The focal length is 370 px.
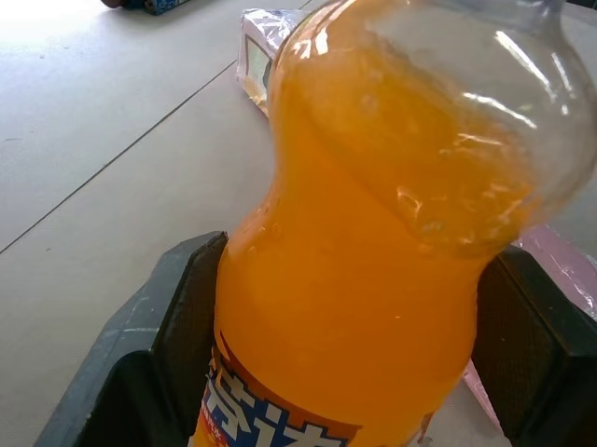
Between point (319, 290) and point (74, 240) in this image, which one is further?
point (74, 240)

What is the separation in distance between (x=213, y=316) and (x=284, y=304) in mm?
21

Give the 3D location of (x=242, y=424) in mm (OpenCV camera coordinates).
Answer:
(-11, 41, 75)

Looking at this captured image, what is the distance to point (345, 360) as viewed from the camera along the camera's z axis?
66 mm

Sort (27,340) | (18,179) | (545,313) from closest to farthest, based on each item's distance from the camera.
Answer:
(545,313)
(27,340)
(18,179)

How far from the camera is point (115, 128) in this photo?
21.6 cm

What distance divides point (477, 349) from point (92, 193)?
179 millimetres

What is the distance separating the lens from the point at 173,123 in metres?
0.227

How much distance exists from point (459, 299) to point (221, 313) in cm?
4.7

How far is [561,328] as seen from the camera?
0.060 meters

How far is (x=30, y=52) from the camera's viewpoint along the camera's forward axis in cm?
25.6

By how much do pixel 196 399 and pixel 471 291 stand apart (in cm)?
5.8

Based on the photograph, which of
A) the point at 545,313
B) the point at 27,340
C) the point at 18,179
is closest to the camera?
the point at 545,313

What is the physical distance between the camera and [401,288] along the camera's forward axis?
0.064 metres

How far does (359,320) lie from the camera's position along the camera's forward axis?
6.5cm

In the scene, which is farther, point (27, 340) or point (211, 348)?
point (27, 340)

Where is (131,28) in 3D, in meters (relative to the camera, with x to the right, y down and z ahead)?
(-0.140, -0.165, 0.303)

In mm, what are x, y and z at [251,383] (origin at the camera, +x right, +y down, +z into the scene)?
(-9, 30, 70)

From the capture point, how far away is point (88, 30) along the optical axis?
0.950 ft

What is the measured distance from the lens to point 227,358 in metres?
0.073

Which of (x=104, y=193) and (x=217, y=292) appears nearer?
(x=217, y=292)

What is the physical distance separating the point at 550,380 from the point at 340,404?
0.036 metres

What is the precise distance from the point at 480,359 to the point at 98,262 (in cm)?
14.8
